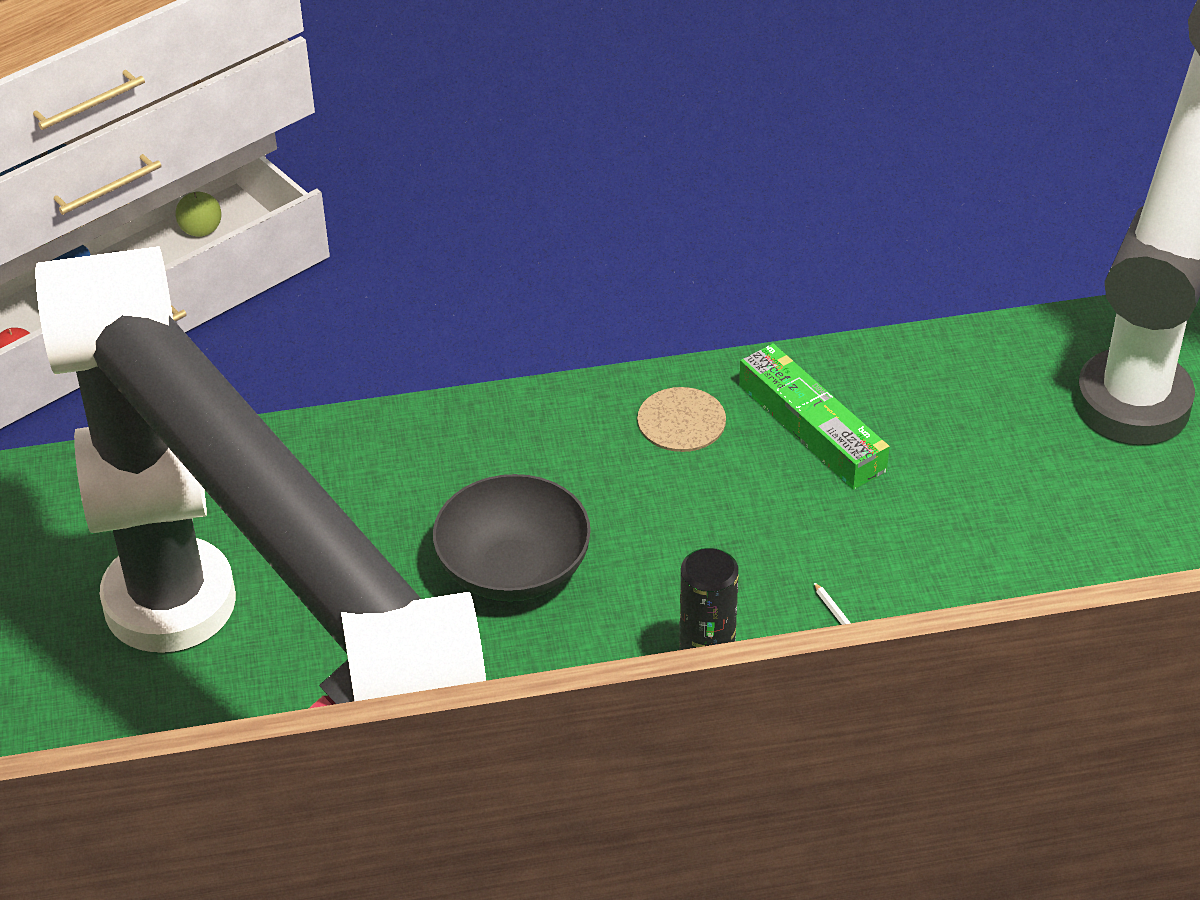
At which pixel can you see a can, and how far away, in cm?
[708,598], 209.2 cm

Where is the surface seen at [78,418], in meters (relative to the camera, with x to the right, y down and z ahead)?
(-0.772, -0.047, 3.400)

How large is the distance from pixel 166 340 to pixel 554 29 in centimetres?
224.3

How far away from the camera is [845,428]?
2358 mm

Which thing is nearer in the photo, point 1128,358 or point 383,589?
point 383,589

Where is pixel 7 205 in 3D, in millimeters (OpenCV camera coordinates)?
(-809, -334, 3136)

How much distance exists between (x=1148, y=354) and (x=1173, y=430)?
10.2 centimetres

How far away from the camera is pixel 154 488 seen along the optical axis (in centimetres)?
207.7

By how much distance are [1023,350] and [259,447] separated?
3.122 ft

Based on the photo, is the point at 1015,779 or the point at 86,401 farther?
the point at 86,401

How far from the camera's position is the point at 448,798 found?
5.411ft

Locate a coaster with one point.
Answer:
(681,419)

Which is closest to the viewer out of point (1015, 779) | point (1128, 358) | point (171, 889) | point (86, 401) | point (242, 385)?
point (171, 889)

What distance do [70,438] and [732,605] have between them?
1.553m

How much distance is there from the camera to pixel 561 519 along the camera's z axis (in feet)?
7.536

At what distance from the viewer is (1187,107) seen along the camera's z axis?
2.125 meters

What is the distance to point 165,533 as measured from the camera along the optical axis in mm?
2133

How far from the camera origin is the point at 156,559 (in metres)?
2.151

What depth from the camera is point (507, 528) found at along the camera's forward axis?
2310 mm
